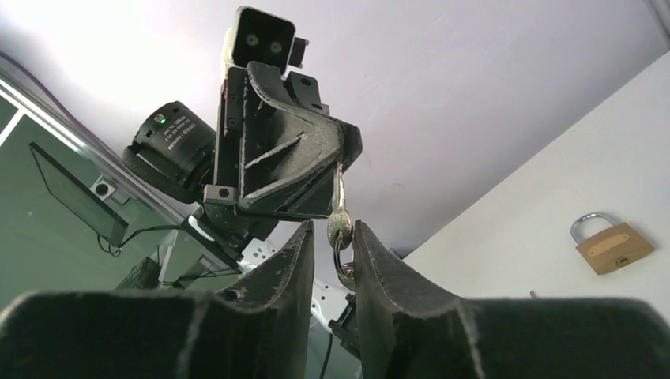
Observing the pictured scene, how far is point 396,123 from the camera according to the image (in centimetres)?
73.2

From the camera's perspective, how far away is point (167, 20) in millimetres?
645

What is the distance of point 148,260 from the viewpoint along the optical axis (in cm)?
76.7

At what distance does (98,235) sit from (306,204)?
2.998 feet

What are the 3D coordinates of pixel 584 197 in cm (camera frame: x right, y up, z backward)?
(39.0, -1.3, -53.4)

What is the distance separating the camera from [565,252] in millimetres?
493

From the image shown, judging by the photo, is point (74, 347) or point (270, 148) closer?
point (74, 347)

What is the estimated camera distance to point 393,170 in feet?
2.526

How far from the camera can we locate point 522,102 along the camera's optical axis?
714 mm

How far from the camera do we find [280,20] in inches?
9.72

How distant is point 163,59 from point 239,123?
1.911ft

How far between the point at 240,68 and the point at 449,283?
0.527 m

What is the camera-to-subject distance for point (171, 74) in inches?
26.84

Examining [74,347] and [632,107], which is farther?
[632,107]

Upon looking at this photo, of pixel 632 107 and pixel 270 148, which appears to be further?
pixel 632 107

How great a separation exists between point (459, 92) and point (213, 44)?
50.5 cm

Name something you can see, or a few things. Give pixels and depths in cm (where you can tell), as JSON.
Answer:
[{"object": "key ring", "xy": [341, 269]}, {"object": "silver key", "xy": [340, 217], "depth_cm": 13.9}]

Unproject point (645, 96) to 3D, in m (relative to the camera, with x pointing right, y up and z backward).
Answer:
(0.537, 0.163, -0.589)
